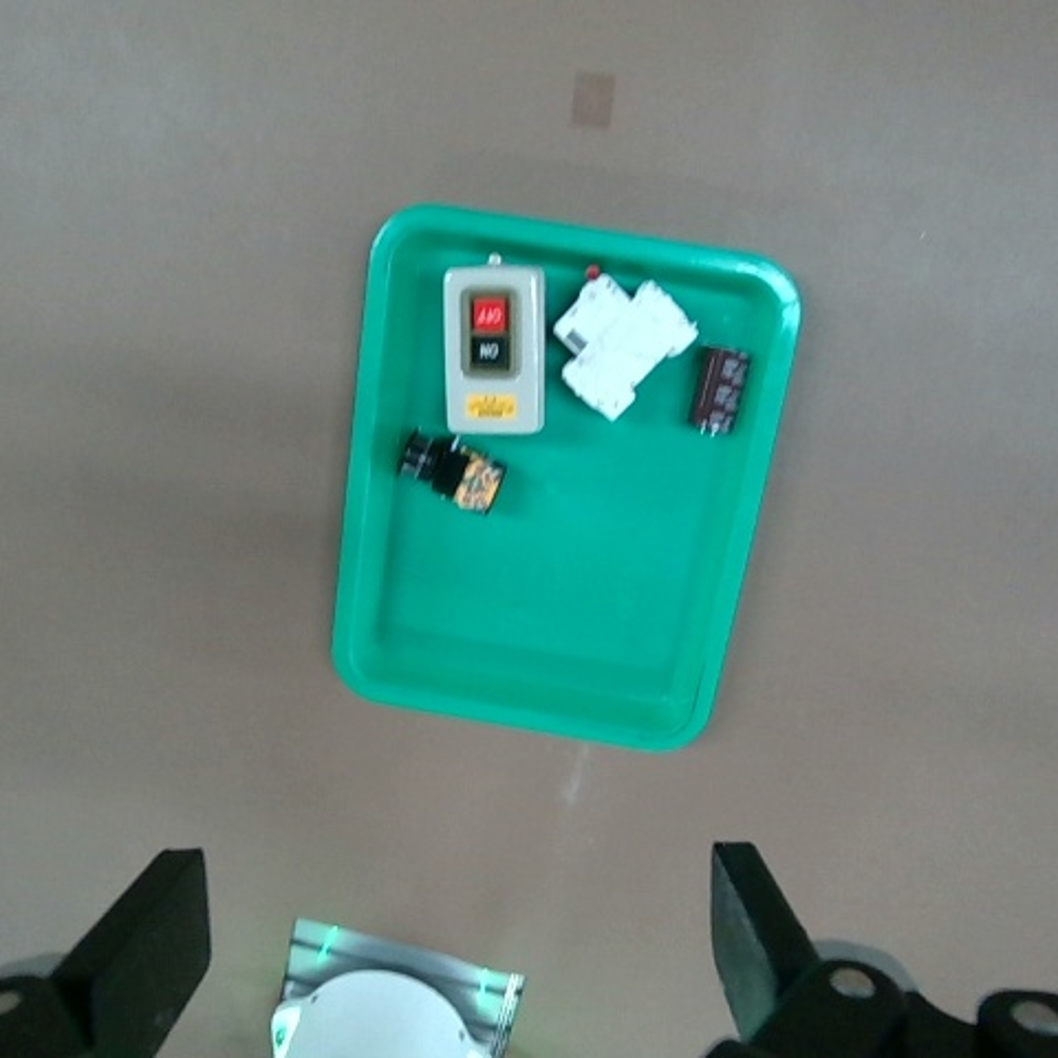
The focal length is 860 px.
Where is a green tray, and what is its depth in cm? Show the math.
Pixel: (534, 640)
Endpoints: (512, 726), (595, 231)
Apparent size = √((595 − 512)² + (726 − 231)²) = 502 px
Actual size ≈ 33.5 cm
Depth = focal length × actual size ÷ apparent size = 860 × 33.5 ÷ 502 = 57.4 cm
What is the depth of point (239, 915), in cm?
70.3
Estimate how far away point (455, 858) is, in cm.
66.8
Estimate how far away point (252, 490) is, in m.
0.599
